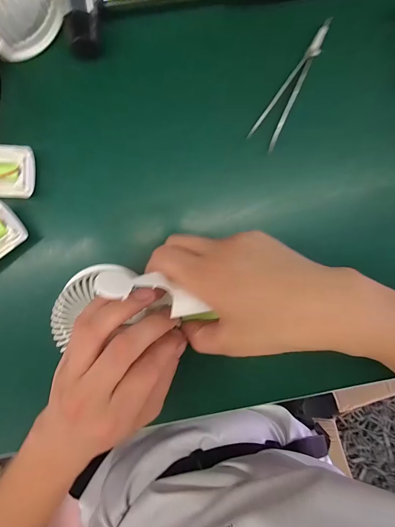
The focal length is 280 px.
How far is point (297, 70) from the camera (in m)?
0.238
